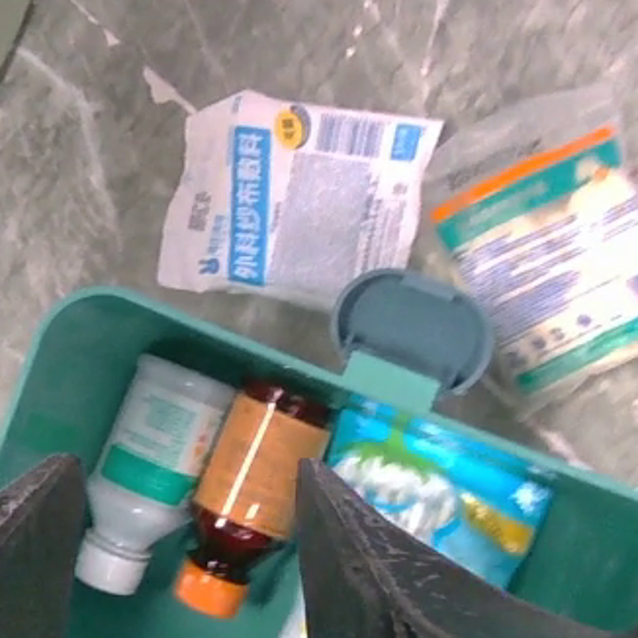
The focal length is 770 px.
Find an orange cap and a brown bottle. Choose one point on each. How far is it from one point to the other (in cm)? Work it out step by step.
Orange cap: pixel (212, 595), depth ≈ 31.3 cm
Brown bottle: pixel (278, 427), depth ≈ 30.8 cm
Offset across the image ≈ 7.4 cm
Depth offset = 31.3 - 30.8 = 0.5 cm
Straight-line distance = sqrt(offset across the image^2 + depth offset^2) = sqrt(7.4^2 + 0.5^2) = 7.4 cm
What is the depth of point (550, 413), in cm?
33.2
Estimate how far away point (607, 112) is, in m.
0.317
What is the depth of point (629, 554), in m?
0.258
